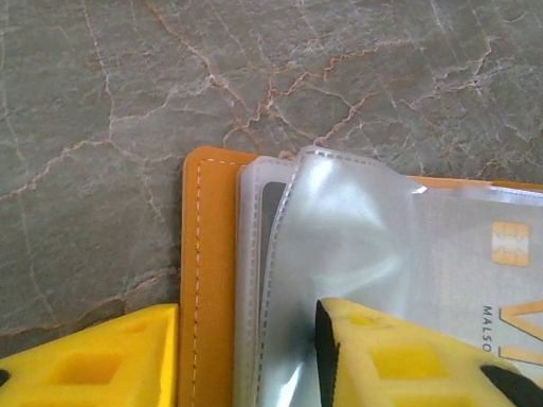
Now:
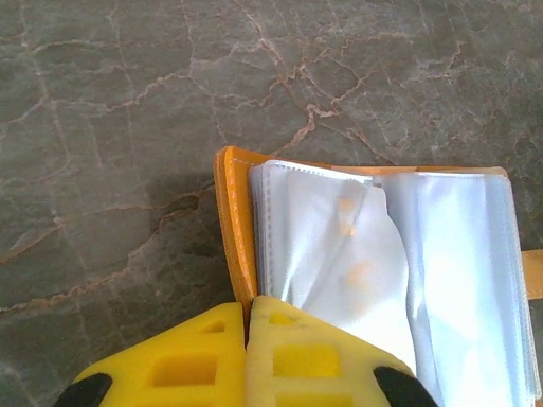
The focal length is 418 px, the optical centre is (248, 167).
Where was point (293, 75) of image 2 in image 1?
[257, 117]
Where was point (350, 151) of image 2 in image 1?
hidden
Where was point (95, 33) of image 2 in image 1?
out of view
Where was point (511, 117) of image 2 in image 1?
out of view
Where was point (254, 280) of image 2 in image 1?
moved
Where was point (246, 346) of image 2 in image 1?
on the gripper
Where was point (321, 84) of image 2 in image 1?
[297, 122]
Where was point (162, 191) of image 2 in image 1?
[72, 300]
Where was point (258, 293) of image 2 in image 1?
moved
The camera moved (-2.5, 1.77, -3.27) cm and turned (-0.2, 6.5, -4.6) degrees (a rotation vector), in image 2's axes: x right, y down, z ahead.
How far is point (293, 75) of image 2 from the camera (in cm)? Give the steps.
Same point in image 1: (257, 117)
Lens distortion: small
Corrected for the turn = (257, 117) rotated by (0.2, -6.5, 4.6) degrees = (214, 114)
Parallax in x = 214 − 293 = -79 px
Pixels from centre = 214 − 248 = -34 px
Depth = (focal length × move right − pixels from centre × move ahead) / parallax = (418 × (-2.5) − (-34) × (-3.27)) / (-79) = (-1045 − 111.18) / (-79) = -1156.18 / (-79) = 14.6 cm
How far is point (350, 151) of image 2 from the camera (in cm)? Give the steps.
Same point in image 1: hidden, so can't triangulate
Estimated depth ≈ 15.4 cm
